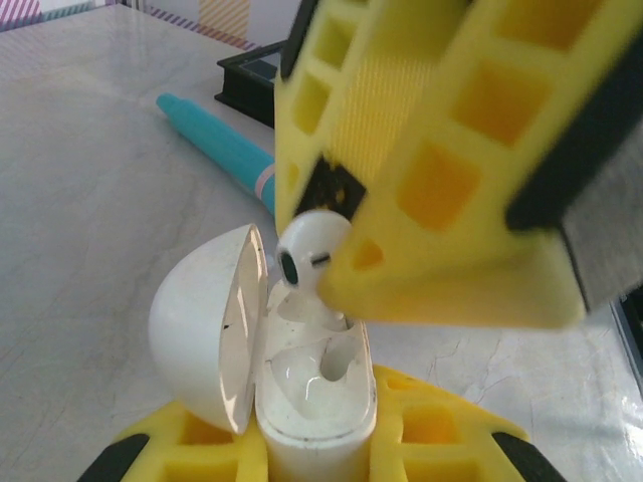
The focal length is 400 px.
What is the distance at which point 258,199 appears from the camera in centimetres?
34.8

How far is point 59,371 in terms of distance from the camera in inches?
8.17

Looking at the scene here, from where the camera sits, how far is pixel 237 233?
0.082 meters

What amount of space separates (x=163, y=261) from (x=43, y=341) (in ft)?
0.277

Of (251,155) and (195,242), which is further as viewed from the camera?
(251,155)

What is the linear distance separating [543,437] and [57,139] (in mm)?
437

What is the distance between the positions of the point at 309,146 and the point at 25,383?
0.215m

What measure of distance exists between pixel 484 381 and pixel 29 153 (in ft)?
1.286

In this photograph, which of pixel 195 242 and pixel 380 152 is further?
pixel 195 242

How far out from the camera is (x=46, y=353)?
21.2cm

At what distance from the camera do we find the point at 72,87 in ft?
1.328

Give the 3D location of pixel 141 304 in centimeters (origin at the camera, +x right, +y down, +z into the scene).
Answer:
(-11.0, 3.9, 24.7)

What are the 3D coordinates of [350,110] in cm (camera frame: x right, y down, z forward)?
(0.6, -2.3, 6.8)

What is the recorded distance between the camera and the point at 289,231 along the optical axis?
6.7cm

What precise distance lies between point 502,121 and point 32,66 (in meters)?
0.519

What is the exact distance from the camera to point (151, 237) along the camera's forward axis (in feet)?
0.946

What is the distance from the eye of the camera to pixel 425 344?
0.278m

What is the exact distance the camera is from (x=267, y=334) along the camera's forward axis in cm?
7.6

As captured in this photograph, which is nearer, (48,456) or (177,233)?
(48,456)

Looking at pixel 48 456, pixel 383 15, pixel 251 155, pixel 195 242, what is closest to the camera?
pixel 383 15

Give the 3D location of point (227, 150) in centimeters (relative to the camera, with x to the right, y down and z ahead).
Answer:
(-7.7, -8.0, 34.3)

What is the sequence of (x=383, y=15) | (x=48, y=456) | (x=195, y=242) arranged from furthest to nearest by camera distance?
(x=195, y=242)
(x=48, y=456)
(x=383, y=15)

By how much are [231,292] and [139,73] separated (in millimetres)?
486
